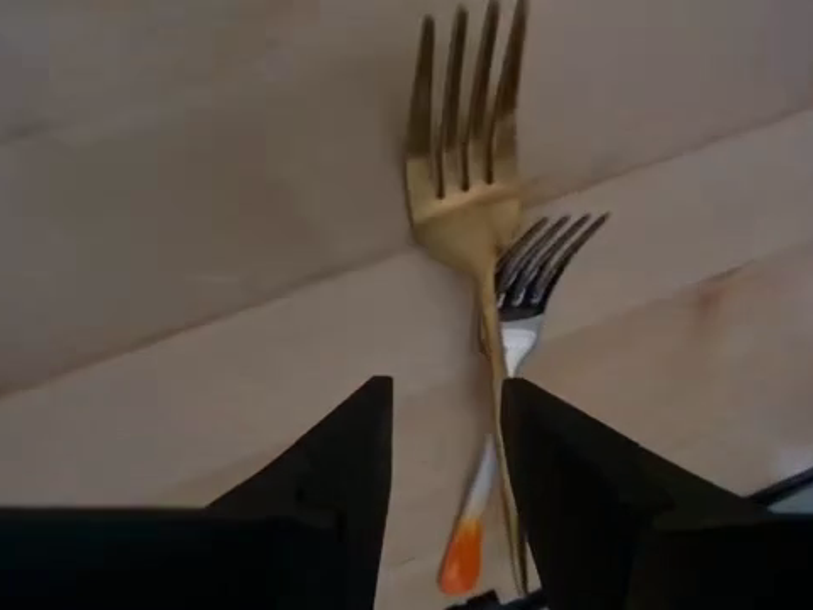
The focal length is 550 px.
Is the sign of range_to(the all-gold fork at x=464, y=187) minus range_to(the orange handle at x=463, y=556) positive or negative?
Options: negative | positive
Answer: negative
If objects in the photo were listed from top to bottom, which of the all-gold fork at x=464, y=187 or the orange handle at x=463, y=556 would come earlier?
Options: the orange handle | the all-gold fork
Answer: the all-gold fork
